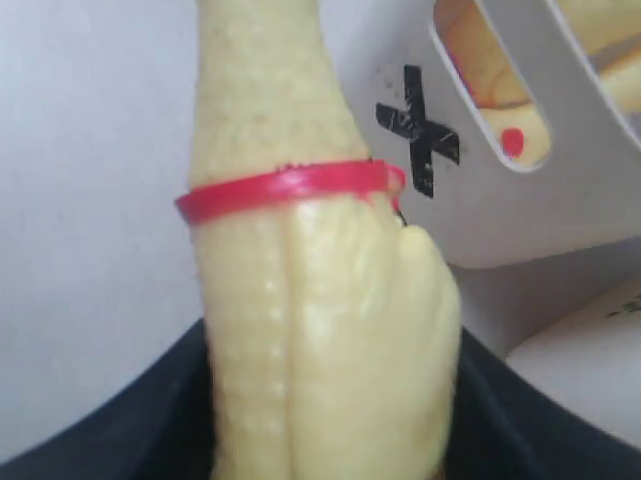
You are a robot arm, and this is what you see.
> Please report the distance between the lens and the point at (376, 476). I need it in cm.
Close to 8.1 centimetres.
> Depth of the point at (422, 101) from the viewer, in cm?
Estimated at 23.5 centimetres.
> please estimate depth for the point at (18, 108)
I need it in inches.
It's roughly 9.2 inches from the lens.
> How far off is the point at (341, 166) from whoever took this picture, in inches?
It's about 3.5 inches away.
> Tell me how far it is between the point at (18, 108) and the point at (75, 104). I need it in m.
0.023 metres
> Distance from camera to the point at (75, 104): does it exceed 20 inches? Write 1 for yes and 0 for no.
0
